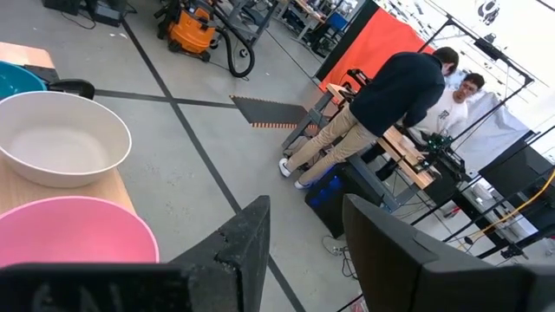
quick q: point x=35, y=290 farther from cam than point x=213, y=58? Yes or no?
no
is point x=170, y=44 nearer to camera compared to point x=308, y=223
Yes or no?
no
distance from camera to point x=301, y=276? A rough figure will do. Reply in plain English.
In camera coordinates, point x=301, y=276 has a depth of 1.9 meters.
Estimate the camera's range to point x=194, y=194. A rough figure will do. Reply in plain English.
The range from the camera to point x=194, y=194 is 1.9 meters.
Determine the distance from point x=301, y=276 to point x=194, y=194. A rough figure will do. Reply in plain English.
The distance of point x=301, y=276 from point x=194, y=194 is about 0.9 meters.
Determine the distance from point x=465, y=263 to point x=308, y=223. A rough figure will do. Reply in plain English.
The actual distance between point x=465, y=263 and point x=308, y=223 is close to 2.4 meters.
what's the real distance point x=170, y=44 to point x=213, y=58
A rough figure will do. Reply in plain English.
distance from point x=170, y=44 to point x=213, y=58 is roughly 0.6 meters
